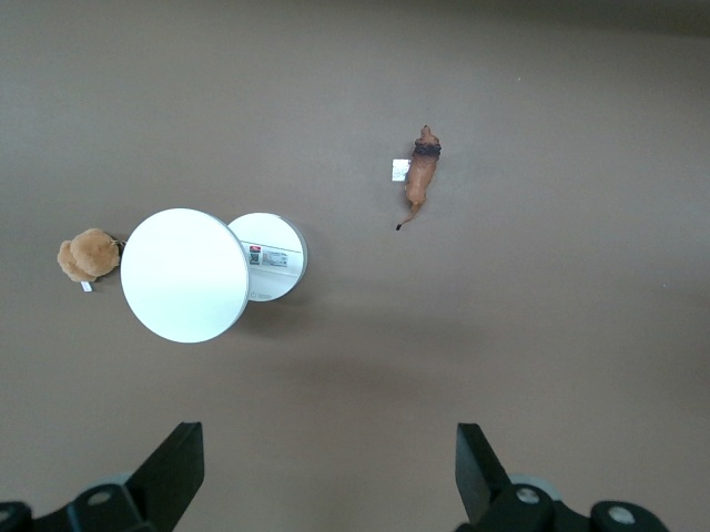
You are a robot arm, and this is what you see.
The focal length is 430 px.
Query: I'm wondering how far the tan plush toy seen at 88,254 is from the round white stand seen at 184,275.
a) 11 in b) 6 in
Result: a
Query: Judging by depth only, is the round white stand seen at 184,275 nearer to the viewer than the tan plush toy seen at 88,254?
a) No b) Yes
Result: b
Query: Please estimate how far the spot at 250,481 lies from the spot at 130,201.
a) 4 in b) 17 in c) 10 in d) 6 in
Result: b
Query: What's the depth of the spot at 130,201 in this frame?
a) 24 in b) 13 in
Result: a
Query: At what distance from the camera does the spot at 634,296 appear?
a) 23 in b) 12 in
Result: a
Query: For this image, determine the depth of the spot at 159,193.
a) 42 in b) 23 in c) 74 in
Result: b
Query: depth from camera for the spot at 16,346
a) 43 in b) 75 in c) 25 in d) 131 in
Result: c
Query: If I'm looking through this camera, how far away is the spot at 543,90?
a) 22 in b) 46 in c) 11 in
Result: a
